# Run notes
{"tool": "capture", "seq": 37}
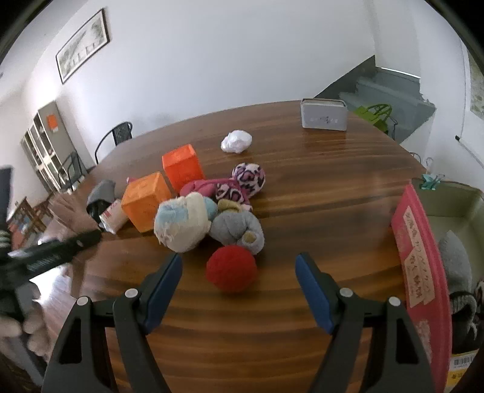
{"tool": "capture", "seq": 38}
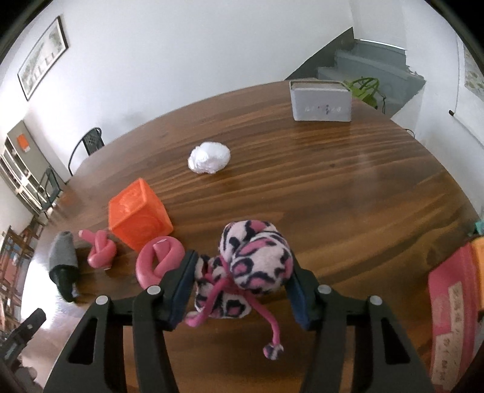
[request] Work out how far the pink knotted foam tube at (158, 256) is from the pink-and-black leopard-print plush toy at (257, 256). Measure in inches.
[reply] 4.4 in
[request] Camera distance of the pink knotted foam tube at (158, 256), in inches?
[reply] 6.1 in
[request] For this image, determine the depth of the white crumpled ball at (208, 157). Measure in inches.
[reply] 8.4 in
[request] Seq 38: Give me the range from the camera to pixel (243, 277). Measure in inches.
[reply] 3.3 in
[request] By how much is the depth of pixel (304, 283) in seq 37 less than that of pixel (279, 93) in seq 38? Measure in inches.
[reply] 12.5 in
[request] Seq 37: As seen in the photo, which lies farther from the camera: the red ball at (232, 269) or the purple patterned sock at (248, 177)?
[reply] the purple patterned sock
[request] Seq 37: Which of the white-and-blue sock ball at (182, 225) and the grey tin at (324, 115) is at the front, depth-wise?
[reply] the white-and-blue sock ball
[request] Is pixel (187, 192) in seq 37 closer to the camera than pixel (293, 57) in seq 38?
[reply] yes
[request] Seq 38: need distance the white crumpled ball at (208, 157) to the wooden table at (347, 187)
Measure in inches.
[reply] 6.4 in
